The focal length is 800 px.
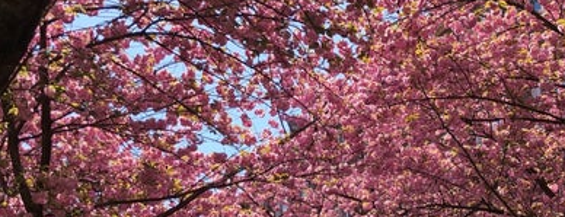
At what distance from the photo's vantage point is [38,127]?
12193 mm

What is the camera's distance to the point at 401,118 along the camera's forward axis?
11.3m

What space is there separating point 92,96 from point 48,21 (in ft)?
4.53

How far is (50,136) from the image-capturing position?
9.67 metres

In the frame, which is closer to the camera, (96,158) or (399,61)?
(399,61)

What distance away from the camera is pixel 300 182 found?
15750mm

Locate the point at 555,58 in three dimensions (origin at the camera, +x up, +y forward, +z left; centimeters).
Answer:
(67, 1050, -366)

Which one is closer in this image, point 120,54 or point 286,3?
point 286,3

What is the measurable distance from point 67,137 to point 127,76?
194 centimetres

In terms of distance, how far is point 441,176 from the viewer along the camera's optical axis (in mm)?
13076

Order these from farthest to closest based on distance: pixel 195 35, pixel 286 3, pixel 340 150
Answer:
1. pixel 340 150
2. pixel 195 35
3. pixel 286 3

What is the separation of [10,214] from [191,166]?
294 centimetres

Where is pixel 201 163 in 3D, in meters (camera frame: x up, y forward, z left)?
(-0.89, 13.02, 1.28)

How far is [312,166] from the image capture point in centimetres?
1348

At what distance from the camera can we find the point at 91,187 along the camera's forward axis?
11253 mm

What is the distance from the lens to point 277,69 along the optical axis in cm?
1014

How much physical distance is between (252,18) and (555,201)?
17.4 feet

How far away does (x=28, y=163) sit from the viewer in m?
12.0

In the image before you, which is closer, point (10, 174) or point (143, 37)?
point (143, 37)

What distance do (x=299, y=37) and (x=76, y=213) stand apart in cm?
325

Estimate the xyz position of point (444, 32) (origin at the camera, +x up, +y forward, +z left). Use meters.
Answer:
(1.12, 11.65, -2.38)

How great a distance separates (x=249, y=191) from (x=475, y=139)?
4636mm

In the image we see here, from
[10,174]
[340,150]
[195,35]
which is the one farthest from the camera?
[340,150]
